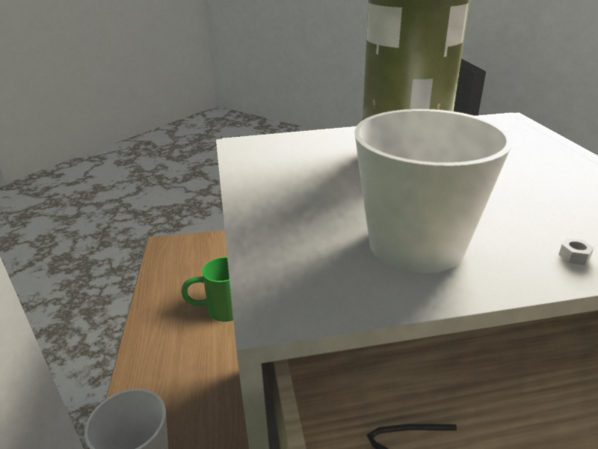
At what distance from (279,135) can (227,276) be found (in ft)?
1.156

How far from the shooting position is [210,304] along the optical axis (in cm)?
74.1

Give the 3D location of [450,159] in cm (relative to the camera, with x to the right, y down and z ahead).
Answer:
(10.0, -4.3, 31.2)

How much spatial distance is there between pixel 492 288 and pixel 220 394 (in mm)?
458

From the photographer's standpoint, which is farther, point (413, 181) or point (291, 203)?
point (291, 203)

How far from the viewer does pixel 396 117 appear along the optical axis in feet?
1.012

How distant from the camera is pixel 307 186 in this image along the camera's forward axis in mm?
390

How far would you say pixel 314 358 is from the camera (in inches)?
14.65

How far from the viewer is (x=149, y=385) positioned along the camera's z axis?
646 millimetres

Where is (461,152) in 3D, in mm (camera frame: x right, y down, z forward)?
(105, -47, 306)

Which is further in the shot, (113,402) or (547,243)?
(113,402)

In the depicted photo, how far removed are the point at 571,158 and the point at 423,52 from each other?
186mm

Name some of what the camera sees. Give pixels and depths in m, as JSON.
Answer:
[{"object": "cup", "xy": [427, 195], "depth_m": 0.250}, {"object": "nut", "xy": [575, 251], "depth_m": 0.290}, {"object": "mug", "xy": [213, 289], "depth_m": 0.718}]

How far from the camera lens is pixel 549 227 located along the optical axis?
1.080ft

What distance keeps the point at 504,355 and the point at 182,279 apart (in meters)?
0.600

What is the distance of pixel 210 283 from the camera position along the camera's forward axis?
2.339 feet

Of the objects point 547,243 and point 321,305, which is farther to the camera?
point 547,243

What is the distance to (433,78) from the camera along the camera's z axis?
359 millimetres
